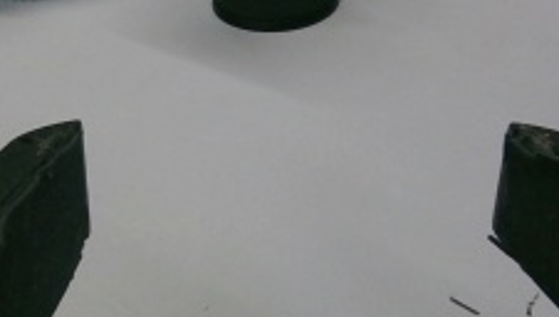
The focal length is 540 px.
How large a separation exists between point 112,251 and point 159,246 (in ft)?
0.06

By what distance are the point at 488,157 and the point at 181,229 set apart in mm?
133

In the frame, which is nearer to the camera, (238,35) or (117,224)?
(117,224)

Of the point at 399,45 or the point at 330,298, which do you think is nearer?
the point at 330,298

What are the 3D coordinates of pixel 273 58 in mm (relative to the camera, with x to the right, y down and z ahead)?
(-4, -57, 300)

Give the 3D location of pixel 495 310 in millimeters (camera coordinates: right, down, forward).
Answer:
(71, 50, 185)

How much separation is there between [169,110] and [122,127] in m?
0.03

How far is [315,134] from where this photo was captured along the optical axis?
0.25 m

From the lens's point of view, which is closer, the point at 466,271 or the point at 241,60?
the point at 466,271

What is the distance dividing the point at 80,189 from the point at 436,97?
21.6 cm

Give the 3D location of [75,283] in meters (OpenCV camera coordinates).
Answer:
(-0.075, 0.046, 0.196)

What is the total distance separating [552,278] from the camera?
86mm

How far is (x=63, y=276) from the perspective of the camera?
81mm

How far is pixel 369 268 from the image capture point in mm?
198

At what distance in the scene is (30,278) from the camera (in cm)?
7.0

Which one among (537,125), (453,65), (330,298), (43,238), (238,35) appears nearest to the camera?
(43,238)

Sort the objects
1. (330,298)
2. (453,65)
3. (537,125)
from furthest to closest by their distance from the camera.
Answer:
(453,65) → (537,125) → (330,298)

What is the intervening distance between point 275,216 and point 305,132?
0.05m

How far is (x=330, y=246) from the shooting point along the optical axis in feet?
0.68

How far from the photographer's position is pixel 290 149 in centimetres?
24.5

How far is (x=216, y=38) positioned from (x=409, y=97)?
0.398 ft

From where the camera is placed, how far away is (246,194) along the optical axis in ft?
0.74

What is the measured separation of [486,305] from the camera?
187mm
